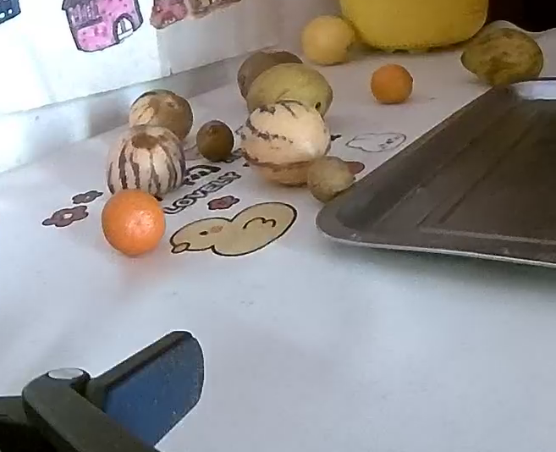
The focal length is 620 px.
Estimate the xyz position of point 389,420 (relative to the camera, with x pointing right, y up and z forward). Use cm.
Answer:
(3.4, -6.3, 19.5)

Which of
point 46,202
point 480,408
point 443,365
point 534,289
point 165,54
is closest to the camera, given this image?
point 480,408

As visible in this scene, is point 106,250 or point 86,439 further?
point 106,250

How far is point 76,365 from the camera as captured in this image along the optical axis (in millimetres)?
248

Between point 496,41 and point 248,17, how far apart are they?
28.1cm

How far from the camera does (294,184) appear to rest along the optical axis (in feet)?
1.243

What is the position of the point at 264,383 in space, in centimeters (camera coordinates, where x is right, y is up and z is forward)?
(-0.6, -5.6, 22.3)

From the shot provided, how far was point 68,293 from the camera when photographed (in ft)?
0.996

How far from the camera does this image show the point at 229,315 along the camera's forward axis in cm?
26.6

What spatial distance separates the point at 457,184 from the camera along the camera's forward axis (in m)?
0.351

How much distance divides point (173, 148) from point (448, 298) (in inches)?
8.32

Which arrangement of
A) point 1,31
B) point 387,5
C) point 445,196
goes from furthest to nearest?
1. point 387,5
2. point 1,31
3. point 445,196

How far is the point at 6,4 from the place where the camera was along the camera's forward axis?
463 millimetres

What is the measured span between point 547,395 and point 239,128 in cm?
37.8

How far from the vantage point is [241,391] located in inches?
8.70

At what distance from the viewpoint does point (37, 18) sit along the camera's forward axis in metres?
0.486

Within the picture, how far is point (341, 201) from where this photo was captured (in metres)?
0.321

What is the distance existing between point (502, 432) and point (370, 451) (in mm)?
41

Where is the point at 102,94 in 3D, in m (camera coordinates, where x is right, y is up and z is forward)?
(-0.163, 0.116, 0.556)

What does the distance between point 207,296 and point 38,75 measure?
1.011ft

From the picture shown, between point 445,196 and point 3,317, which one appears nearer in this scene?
point 3,317

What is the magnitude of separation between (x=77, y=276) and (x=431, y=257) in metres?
0.179

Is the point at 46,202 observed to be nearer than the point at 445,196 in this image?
No
